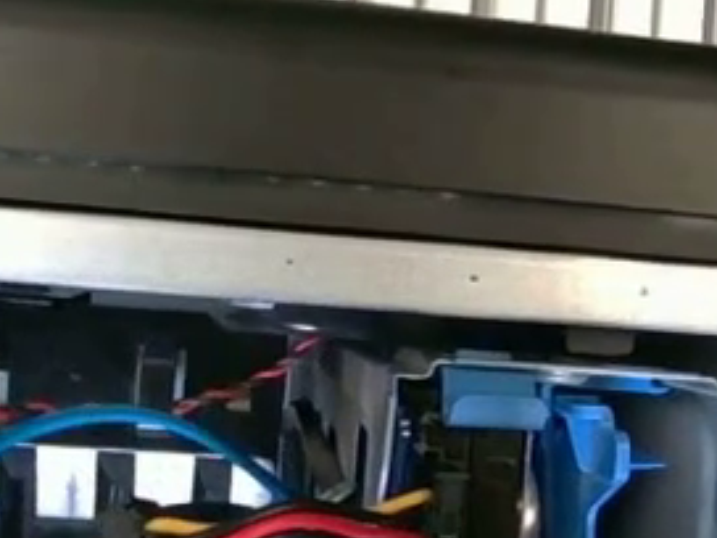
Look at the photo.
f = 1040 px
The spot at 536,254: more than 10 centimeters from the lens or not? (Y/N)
Y
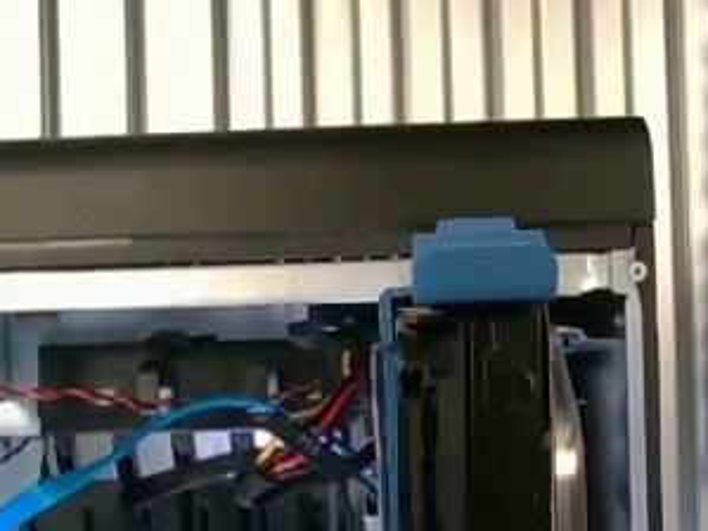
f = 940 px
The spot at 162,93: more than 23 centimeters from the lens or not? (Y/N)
Y
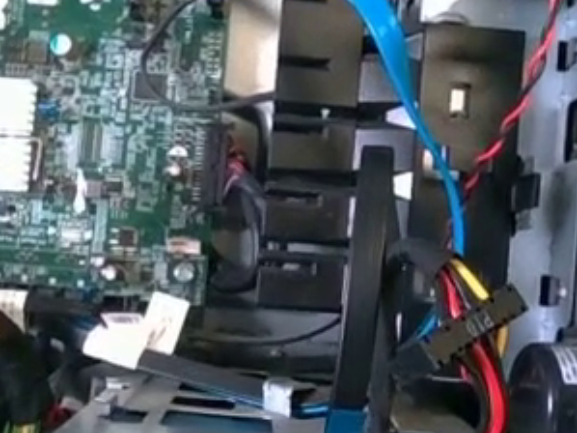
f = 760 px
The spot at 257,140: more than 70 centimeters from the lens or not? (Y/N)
N
